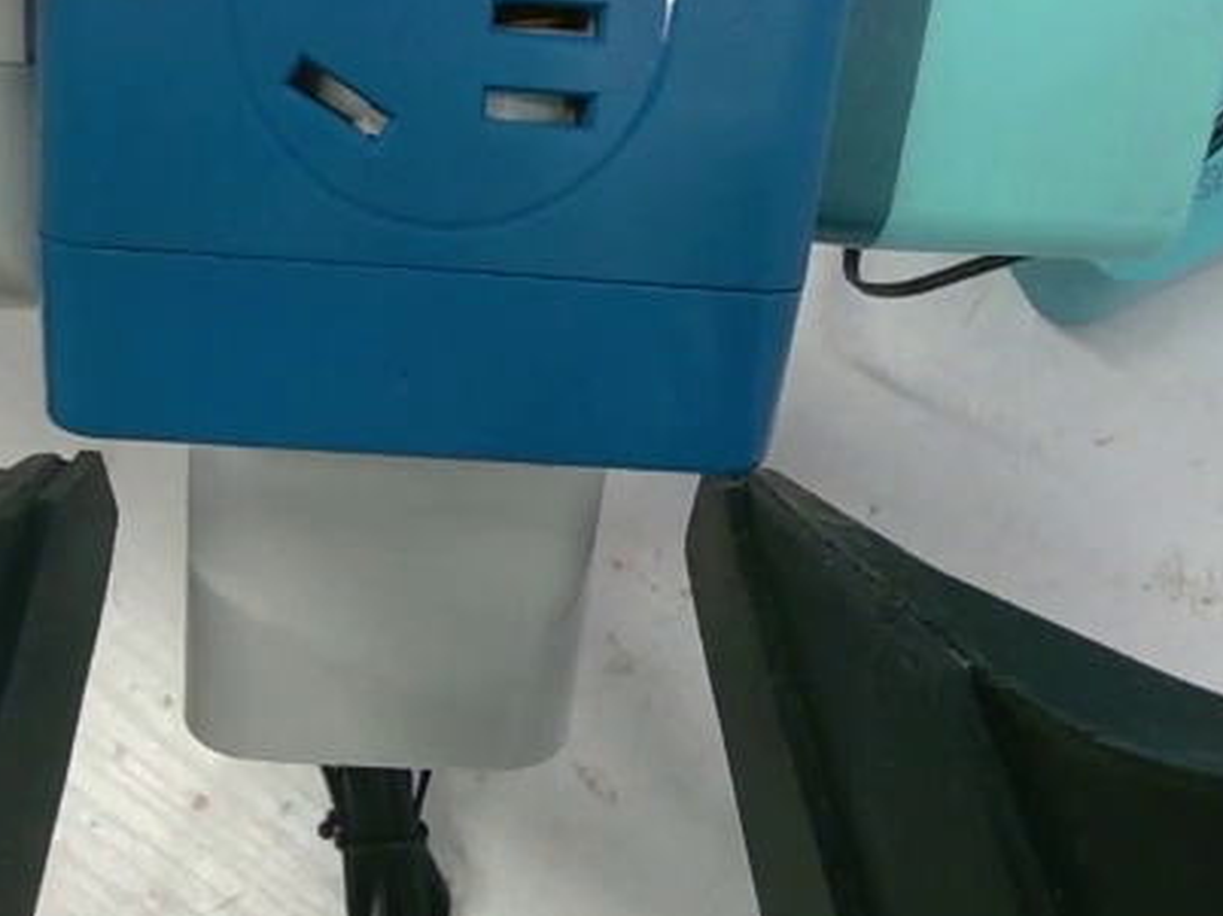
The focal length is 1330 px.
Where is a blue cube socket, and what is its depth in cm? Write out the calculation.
Location: (436, 98)
Endpoints: (40, 17), (834, 90)
Size in pixels = √((834 - 40)² + (90 - 17)²) = 797 px
Actual size ≈ 5.7 cm
Depth = focal length × actual size / size in pixels = 1330 × 5.7 / 797 = 9.5 cm
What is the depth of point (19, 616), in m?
0.117
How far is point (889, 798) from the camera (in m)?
0.088
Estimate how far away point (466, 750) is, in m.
0.134
